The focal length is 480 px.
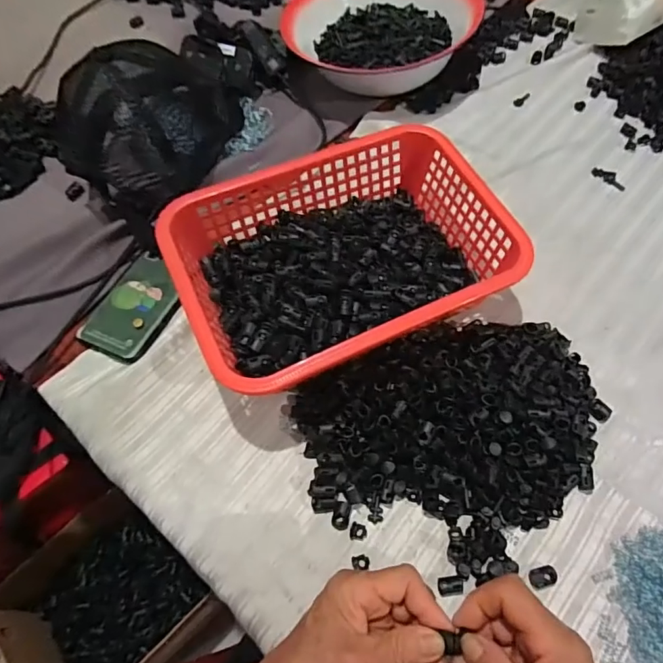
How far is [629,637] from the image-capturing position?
325mm

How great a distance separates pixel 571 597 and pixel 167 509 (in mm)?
336

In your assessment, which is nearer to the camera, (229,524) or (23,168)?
(229,524)

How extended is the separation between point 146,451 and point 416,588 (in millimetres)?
271

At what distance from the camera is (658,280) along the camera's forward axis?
1.582 ft

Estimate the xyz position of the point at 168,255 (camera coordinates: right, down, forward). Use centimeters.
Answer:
(-14.0, -6.4, 44.7)

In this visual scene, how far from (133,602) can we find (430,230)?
0.706 meters

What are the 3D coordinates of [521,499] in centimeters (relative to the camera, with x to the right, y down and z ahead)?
(15.8, 14.0, 37.6)

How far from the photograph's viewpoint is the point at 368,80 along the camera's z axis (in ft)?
2.141

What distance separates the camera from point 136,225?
547mm

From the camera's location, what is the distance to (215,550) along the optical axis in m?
0.390

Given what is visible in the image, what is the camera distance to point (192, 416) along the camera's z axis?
0.454 metres

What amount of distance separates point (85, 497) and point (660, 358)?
30.23 inches

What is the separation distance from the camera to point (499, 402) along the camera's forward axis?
39.8cm

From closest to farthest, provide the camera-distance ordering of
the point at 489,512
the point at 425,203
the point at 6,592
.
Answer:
the point at 489,512
the point at 425,203
the point at 6,592

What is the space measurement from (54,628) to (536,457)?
2.553 feet

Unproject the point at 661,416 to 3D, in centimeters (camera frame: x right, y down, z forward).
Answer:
(29.9, 7.8, 40.4)

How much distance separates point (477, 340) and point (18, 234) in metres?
0.502

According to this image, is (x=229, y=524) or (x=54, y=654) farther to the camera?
(x=54, y=654)

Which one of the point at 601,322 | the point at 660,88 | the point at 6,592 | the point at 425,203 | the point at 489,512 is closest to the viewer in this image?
the point at 489,512

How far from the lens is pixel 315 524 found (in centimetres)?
39.3

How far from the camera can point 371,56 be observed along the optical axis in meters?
0.671

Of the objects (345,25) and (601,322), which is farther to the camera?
(345,25)
